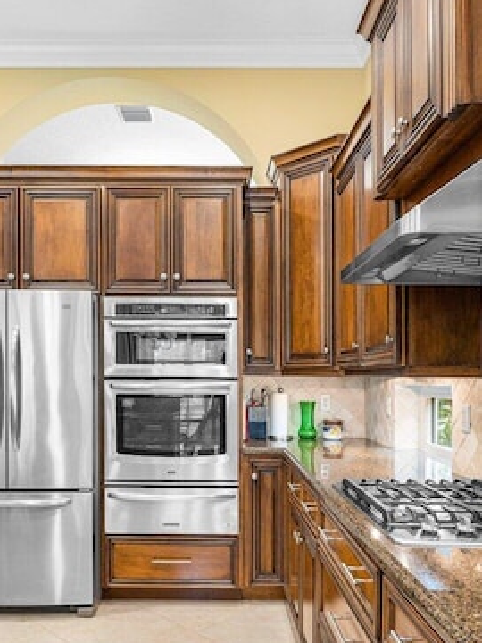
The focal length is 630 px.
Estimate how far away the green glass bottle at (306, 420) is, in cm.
386.1
